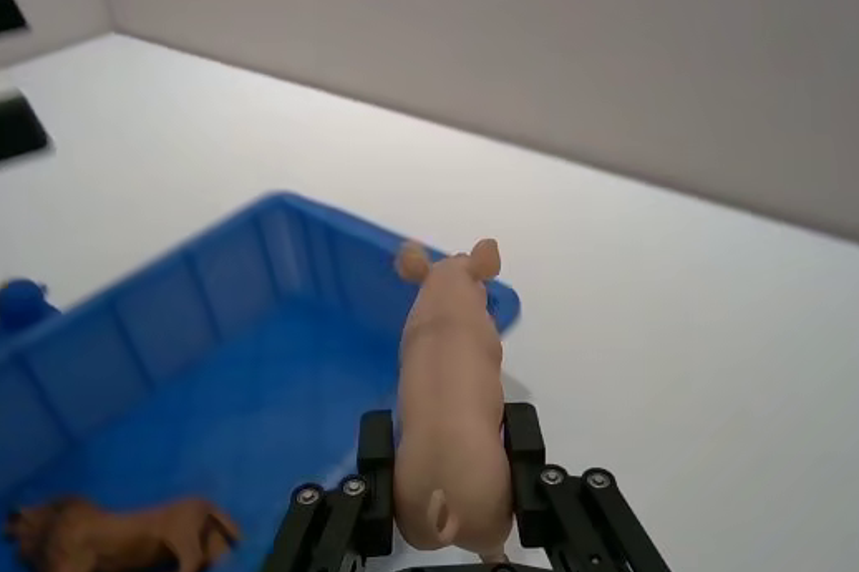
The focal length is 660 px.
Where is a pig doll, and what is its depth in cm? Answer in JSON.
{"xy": [453, 468], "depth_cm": 14.9}
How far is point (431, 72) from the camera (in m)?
0.596
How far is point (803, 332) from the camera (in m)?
0.374
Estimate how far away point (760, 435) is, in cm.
32.2
